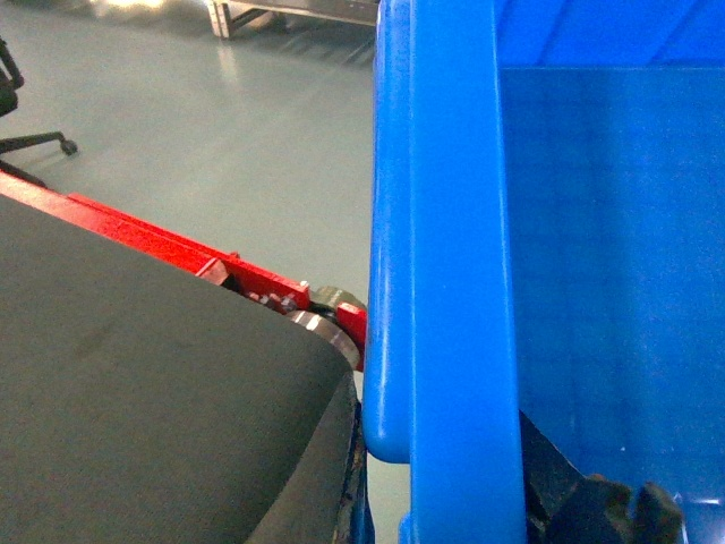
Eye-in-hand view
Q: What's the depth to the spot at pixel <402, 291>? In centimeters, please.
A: Its depth is about 6.9 centimeters.
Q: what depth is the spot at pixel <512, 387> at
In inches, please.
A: I'd say 2.5 inches.
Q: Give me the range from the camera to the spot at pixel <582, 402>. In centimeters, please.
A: 22.1 centimeters or so.
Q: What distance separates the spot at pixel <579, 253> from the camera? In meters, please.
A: It's roughly 0.245 meters from the lens.
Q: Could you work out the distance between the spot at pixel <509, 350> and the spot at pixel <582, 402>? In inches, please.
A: ~7.2 inches
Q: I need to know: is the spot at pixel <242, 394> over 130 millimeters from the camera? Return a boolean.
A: true
